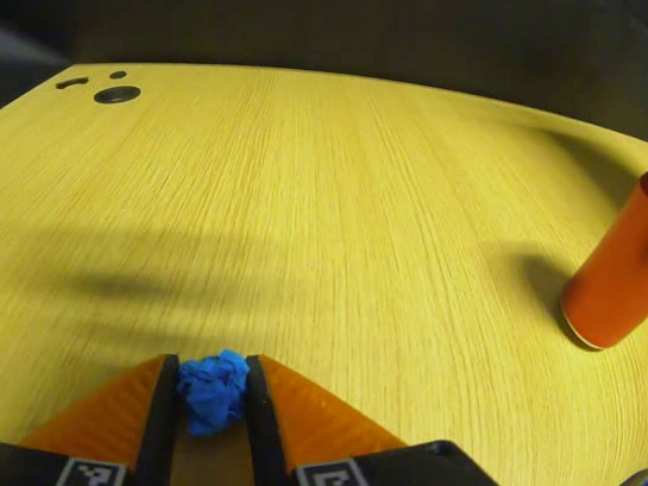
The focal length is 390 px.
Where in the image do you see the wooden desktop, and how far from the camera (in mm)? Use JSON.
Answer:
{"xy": [208, 218], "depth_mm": 225}

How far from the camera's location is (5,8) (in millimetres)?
259

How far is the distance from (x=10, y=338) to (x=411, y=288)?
215 mm

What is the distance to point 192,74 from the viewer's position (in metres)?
0.402

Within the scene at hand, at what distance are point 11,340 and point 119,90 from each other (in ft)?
1.128

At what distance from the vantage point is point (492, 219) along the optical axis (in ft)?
0.919

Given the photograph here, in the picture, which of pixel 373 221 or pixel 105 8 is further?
pixel 105 8

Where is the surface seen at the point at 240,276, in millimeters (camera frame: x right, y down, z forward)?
(-43, 20, 198)

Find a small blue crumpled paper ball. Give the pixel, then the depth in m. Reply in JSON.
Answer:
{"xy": [212, 392], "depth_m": 0.121}

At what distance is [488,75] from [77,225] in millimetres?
521

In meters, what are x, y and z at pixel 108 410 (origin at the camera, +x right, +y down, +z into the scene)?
(-0.059, 0.060, 0.091)

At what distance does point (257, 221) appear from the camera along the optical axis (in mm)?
232

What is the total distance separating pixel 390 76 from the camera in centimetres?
45.4

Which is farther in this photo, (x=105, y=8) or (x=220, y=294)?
(x=105, y=8)

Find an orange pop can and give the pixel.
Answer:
(636, 259)

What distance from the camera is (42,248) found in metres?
0.176

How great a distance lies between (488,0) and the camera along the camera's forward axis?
1.097 ft

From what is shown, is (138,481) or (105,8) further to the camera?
(105,8)

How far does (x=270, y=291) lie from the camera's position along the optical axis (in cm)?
19.5

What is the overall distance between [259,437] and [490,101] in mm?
560
